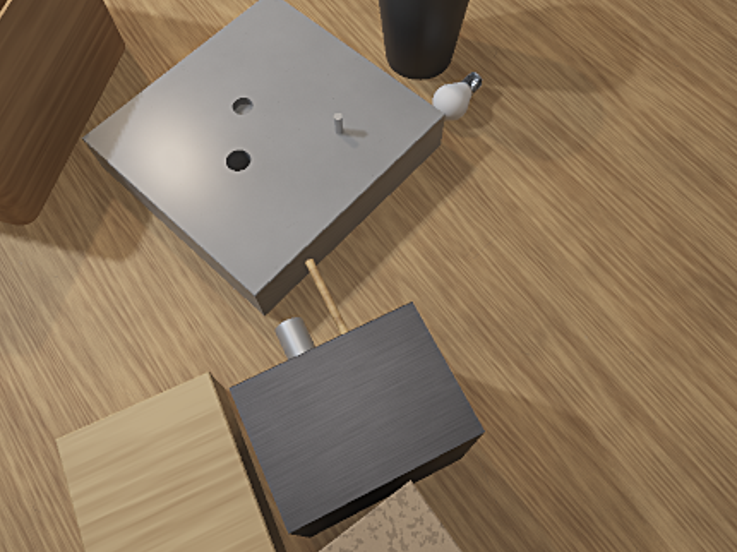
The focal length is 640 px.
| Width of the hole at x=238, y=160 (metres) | 0.015 |
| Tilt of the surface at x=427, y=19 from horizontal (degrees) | 84 |
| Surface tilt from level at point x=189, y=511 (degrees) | 0 |
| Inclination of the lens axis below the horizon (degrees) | 67 |
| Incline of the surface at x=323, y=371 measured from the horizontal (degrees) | 0 |
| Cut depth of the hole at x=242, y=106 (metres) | 0.006 |
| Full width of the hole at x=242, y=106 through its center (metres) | 0.013 |
